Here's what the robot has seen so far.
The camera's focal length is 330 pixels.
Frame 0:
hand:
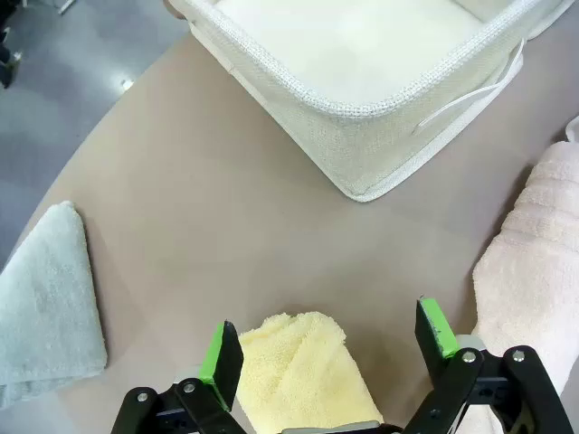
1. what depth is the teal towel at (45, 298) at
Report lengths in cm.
Roughly 22.7 centimeters
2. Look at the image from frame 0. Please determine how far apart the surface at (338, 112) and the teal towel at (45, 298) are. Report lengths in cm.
Roughly 27.9 centimeters
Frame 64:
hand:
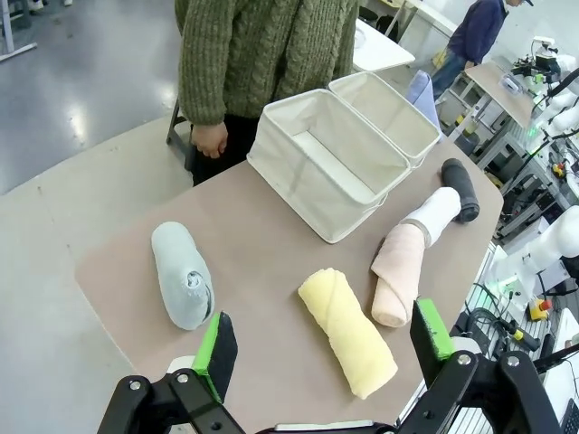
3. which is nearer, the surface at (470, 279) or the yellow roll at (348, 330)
The yellow roll at (348, 330)
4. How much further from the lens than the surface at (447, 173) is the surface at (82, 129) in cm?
Roughly 75.8 centimeters
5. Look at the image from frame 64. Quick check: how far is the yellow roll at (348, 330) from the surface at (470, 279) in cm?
Roughly 45.2 centimeters
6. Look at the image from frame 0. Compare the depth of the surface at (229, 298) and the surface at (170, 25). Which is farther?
The surface at (170, 25)
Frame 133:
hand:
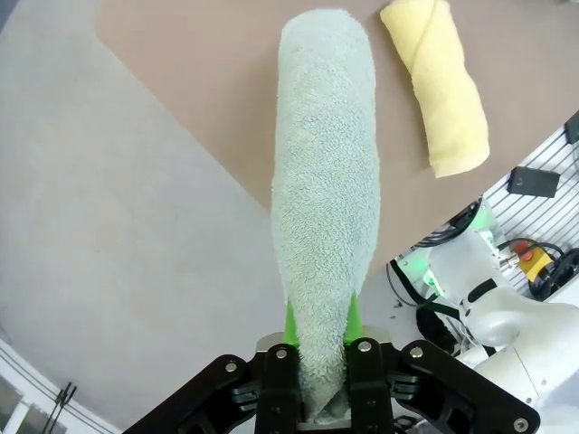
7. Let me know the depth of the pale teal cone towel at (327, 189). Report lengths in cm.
Roughly 14.2 centimeters
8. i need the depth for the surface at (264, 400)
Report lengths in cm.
Roughly 8.7 centimeters
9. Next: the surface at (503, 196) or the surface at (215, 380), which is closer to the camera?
The surface at (215, 380)
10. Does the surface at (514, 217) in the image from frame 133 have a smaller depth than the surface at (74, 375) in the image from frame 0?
Nope
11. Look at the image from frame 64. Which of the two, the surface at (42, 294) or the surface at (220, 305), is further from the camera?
The surface at (42, 294)
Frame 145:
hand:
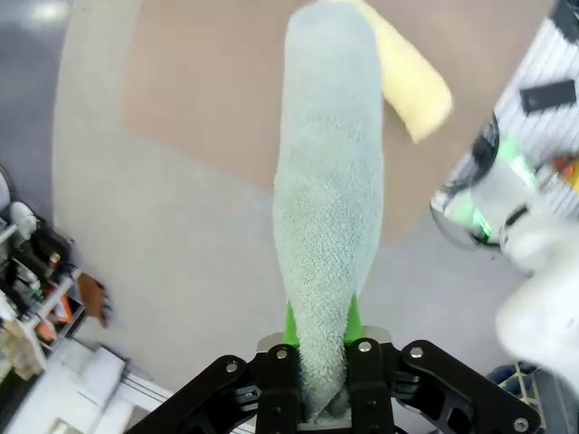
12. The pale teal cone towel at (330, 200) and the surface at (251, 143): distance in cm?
Roughly 42.2 centimeters
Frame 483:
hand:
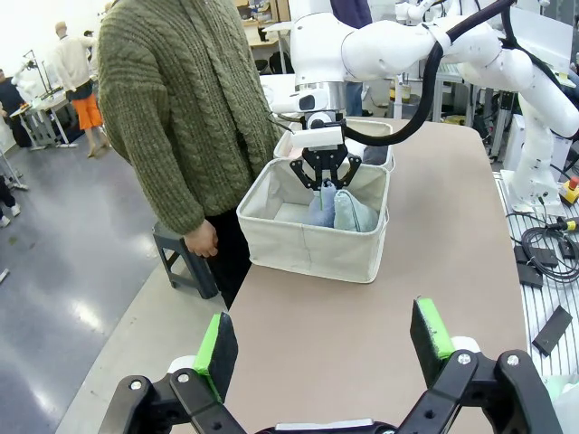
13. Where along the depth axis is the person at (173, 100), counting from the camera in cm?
Roughly 62.4 centimeters
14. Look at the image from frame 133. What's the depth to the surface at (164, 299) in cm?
Roughly 174.0 centimeters
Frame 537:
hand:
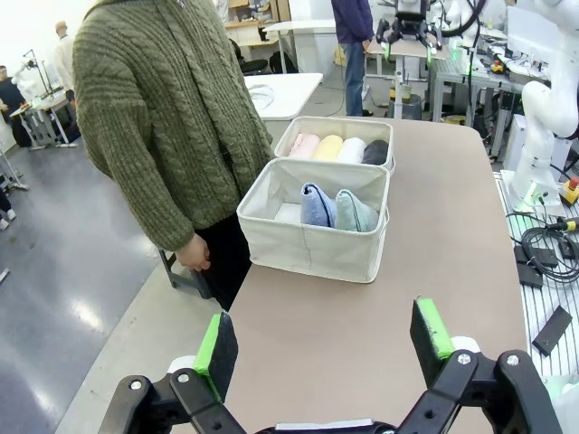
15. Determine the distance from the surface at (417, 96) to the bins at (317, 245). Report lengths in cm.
Roughly 242.6 centimeters
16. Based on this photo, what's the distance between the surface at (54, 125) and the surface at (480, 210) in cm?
Roughly 506.4 centimeters
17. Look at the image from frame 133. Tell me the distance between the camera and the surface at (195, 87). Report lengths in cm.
Roughly 40.3 centimeters
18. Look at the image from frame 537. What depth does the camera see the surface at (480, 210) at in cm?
Roughly 74.5 centimeters
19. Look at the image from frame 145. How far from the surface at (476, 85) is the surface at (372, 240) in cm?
Roughly 42.5 centimeters
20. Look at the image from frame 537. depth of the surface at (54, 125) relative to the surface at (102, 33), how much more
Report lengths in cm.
Roughly 328.9 centimeters
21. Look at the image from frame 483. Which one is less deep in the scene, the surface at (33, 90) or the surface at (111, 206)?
The surface at (111, 206)
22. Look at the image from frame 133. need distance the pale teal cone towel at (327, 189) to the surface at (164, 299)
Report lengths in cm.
Roughly 181.3 centimeters
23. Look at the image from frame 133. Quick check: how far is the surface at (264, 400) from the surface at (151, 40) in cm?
Roughly 45.0 centimeters
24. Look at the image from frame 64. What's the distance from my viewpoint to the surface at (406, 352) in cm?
Roughly 58.7 centimeters
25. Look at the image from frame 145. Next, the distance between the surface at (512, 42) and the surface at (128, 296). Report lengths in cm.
Roughly 265.4 centimeters
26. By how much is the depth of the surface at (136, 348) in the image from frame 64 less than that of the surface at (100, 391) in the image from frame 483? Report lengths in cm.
88.6 centimeters
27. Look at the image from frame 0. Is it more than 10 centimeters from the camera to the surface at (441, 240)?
Yep
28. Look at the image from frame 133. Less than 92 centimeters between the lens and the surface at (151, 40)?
Yep
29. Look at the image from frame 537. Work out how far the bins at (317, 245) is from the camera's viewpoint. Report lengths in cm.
Roughly 60.5 centimeters
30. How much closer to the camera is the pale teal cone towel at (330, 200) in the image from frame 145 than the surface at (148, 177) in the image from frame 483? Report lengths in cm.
48.0 centimeters
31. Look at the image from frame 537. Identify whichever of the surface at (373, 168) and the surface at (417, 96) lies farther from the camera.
The surface at (417, 96)
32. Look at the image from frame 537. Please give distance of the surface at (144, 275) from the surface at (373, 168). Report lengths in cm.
Roughly 169.7 centimeters
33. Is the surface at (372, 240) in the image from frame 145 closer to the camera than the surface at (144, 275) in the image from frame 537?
Yep
